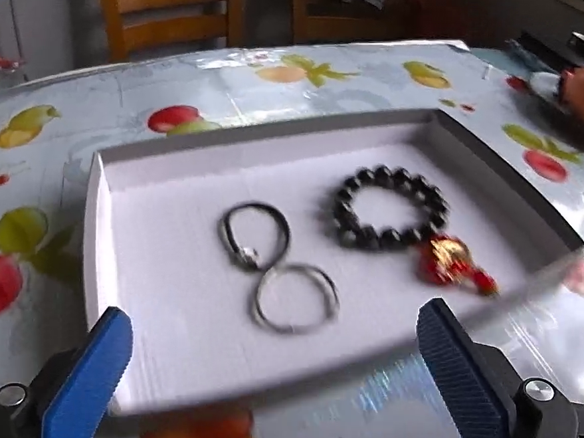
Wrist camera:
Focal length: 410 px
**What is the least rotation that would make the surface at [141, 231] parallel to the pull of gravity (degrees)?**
90 deg

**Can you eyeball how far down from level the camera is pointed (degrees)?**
43 deg

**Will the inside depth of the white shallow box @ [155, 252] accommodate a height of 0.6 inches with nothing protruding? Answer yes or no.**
yes

